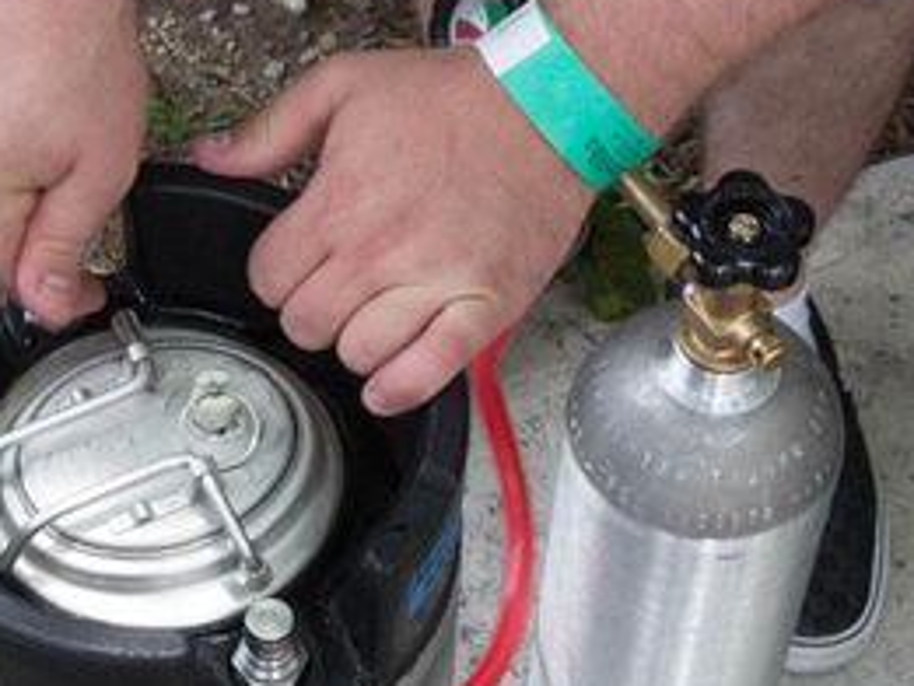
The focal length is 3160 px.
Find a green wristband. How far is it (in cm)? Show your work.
Location: (565, 96)
Endpoints: (502, 22), (628, 169)
Size in pixels = sqrt((628 - 502)^2 + (169 - 22)^2) = 194 px
Physical size: about 7.5 cm
Distance from the camera = focal length * physical size / size in pixels = 3160 * 7.5 / 194 = 122.2 cm
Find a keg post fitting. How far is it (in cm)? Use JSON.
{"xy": [271, 649], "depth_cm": 112.7}
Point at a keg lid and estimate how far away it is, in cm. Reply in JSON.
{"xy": [155, 477], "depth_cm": 115.9}
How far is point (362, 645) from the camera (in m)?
1.153
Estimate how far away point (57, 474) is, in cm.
117.5
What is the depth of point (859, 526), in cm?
176.6
